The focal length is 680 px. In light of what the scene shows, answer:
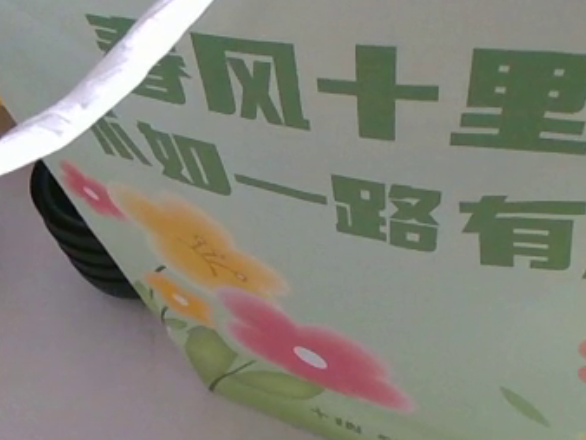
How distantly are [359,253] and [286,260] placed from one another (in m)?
0.026

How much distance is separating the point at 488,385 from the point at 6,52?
0.148m

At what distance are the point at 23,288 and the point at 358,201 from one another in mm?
301

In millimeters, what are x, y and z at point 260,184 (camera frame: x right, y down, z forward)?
(-7, -7, 148)

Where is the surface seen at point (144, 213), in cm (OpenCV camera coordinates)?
(-4.2, -0.1, 19.5)

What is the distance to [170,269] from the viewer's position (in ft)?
0.718

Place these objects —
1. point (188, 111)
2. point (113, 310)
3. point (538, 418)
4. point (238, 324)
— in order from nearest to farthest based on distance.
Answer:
point (188, 111) < point (538, 418) < point (238, 324) < point (113, 310)

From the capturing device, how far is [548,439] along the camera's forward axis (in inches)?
7.15

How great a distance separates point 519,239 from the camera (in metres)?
0.120

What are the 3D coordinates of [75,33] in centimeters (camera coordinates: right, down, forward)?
(-4.5, -3.8, 14.6)

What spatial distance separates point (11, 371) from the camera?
349mm

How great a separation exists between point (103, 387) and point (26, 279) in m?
0.092

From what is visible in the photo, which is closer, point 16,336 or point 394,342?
point 394,342

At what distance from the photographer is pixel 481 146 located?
107 mm

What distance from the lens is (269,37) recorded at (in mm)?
111

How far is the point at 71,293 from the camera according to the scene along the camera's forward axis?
0.374 meters

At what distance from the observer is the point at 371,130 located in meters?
0.116

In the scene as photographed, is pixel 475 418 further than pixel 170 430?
No

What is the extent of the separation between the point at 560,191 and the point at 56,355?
302mm

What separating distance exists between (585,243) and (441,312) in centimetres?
4.7

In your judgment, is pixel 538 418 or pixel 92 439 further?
pixel 92 439

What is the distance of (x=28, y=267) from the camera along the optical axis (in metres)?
0.393

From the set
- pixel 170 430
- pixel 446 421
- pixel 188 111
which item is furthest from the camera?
pixel 170 430
